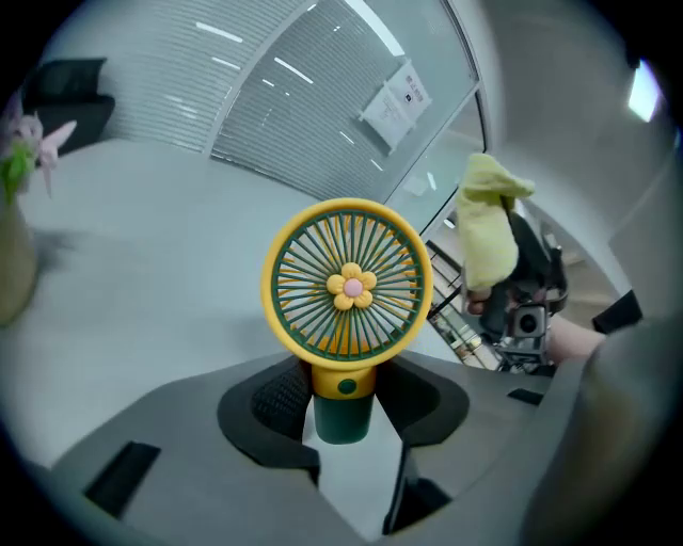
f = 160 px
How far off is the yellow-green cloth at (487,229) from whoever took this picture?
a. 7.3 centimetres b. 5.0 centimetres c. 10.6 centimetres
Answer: a.
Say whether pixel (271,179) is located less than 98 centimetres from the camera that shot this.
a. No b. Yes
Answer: b.
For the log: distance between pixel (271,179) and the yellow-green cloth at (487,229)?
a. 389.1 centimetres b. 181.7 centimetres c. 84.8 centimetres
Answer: c.
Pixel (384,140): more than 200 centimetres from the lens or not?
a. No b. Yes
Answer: a.
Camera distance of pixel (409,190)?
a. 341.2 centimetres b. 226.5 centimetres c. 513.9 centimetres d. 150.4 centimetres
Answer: d.
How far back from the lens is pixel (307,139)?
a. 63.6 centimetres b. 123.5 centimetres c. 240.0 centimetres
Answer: a.
